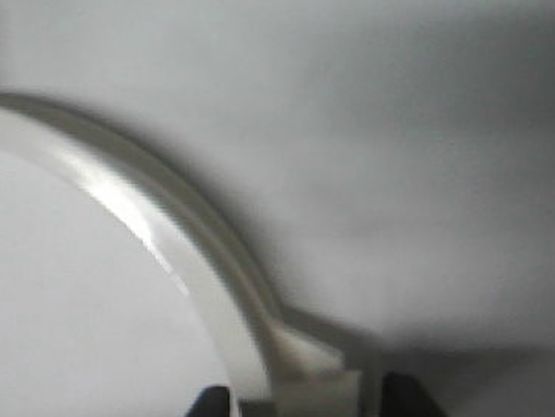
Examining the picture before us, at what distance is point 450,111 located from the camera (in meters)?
0.122

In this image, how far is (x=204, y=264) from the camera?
108 millimetres

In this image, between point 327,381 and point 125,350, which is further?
point 125,350

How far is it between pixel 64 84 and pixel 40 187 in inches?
0.72

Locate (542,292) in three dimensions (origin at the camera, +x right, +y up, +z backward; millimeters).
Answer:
(44, -14, -122)

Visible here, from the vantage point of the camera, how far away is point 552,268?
12.2 centimetres

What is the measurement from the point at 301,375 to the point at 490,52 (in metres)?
0.059

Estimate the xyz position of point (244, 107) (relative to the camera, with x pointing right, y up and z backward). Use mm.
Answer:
(-6, 17, -127)

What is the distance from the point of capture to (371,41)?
0.404ft

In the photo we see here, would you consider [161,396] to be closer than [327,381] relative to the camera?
No

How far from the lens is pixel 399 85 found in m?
0.123

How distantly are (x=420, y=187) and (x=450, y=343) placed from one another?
0.027 meters

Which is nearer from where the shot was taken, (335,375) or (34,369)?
(335,375)

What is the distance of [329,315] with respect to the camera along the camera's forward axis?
0.128 metres

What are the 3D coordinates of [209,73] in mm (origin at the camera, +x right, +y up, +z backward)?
(-11, 23, -127)

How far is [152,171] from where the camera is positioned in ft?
0.394

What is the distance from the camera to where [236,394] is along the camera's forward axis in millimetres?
110

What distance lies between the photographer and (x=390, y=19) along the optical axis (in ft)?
0.401

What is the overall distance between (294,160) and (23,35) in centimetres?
5.1

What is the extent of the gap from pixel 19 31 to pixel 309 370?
76 mm
